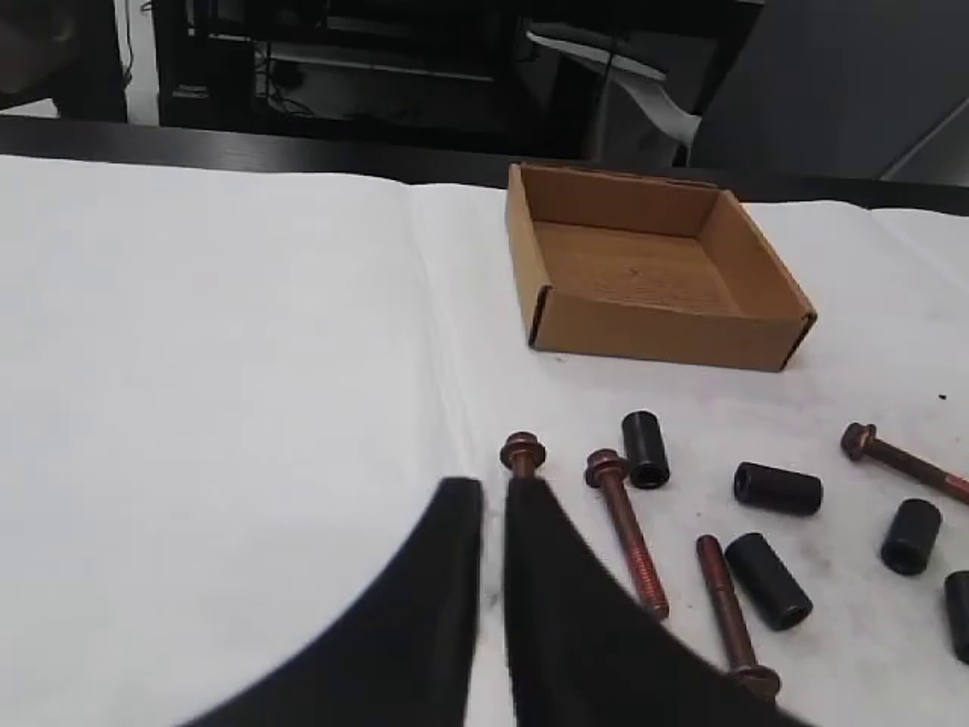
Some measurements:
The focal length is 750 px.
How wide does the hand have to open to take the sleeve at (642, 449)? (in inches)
0.7 inches
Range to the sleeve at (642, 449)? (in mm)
329 millimeters
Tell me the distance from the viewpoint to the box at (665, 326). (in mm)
393 millimeters
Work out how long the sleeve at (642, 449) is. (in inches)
1.4 inches
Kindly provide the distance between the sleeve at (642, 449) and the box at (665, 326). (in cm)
8.8 centimeters
